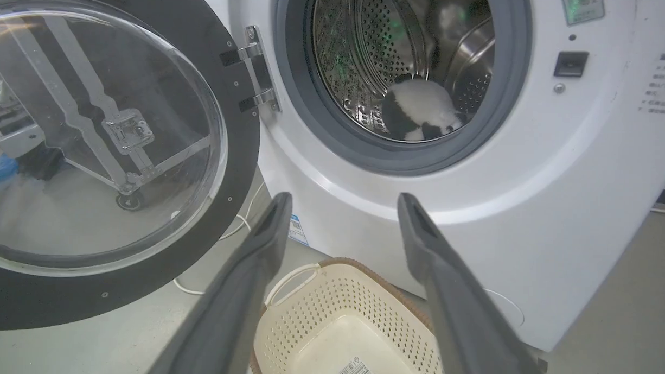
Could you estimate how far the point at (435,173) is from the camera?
37.5 cm

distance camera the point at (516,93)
26.4 cm

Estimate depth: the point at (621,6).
18.1 cm

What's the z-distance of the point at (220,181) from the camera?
44.2 cm

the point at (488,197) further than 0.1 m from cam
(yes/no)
Yes

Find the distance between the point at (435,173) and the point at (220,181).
33.8 cm

